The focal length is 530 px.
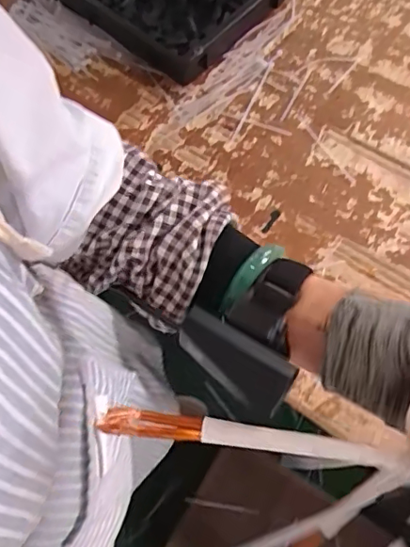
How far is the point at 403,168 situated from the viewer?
628 mm

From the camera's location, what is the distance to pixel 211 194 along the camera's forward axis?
1.116ft

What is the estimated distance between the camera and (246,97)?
682mm

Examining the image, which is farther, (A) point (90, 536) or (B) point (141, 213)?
(A) point (90, 536)

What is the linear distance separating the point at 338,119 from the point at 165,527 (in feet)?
3.044

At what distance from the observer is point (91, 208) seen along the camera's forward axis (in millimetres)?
328

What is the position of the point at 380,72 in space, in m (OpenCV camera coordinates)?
(0.240, -0.273, 0.692)

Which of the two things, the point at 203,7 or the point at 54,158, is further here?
the point at 203,7

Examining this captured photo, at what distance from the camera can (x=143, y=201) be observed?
1.091 feet

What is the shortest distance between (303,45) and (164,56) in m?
0.204

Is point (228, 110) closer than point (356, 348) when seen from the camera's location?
No

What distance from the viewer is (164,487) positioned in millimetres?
1162

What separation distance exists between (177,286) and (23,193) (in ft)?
0.351

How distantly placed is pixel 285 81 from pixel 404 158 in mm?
191

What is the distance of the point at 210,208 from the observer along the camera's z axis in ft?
1.091

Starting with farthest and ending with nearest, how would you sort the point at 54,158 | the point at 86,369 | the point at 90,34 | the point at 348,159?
the point at 90,34 > the point at 348,159 > the point at 86,369 > the point at 54,158

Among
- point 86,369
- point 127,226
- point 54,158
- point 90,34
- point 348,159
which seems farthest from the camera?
point 90,34

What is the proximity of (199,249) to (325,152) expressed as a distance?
1.227 ft

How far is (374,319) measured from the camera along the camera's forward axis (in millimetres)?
296

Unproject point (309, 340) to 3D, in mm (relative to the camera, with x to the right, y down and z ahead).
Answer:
(64, 40, 321)

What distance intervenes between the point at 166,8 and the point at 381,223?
1.444 feet

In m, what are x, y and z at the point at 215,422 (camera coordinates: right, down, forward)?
(0.006, 0.082, 0.301)

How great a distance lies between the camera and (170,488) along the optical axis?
1168 millimetres
